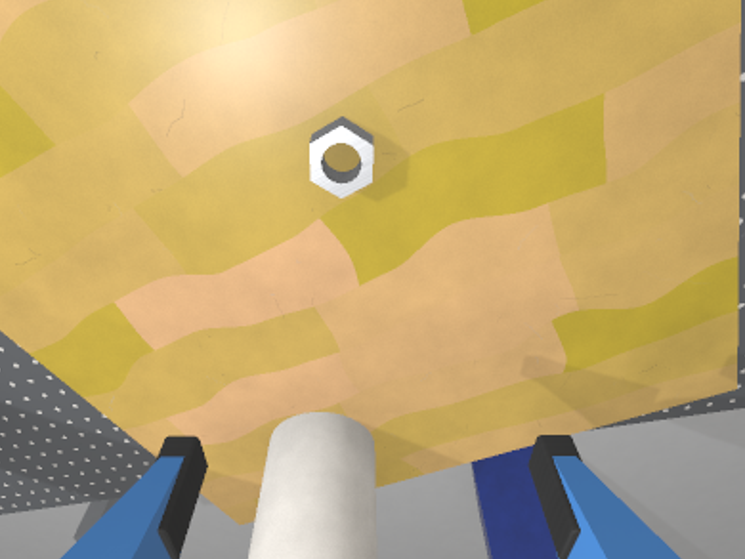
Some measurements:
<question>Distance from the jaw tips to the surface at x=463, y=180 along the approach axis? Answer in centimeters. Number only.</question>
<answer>12.2</answer>
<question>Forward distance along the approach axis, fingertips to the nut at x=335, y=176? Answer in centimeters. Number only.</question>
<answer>11.4</answer>
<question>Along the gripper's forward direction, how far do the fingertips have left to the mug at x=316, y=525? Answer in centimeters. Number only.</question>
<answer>4.8</answer>
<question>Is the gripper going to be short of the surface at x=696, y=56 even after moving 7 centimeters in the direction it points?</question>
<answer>Yep.</answer>
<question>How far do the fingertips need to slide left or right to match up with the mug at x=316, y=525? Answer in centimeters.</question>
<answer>left 2.5</answer>
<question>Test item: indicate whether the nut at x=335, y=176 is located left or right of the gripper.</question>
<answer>left</answer>
